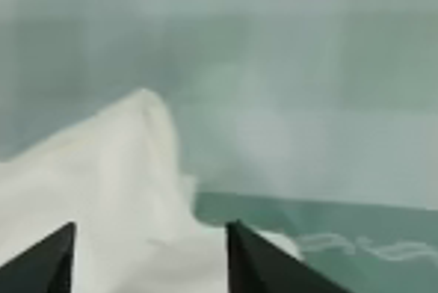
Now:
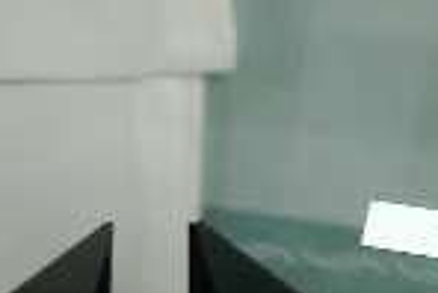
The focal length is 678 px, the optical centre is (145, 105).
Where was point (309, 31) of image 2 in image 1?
out of view
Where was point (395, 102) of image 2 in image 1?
out of view
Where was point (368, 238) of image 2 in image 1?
out of view
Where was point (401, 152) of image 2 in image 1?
out of view
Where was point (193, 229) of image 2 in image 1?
on the gripper
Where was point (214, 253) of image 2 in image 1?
on the gripper
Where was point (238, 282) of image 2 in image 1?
on the gripper
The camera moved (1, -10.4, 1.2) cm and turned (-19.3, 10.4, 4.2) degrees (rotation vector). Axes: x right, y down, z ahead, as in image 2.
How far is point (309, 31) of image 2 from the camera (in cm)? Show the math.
In image 1: out of view, so can't triangulate
Depth ≈ 22.5 cm
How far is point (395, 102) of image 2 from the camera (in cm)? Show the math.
In image 1: out of view, so can't triangulate
Depth ≈ 23.3 cm
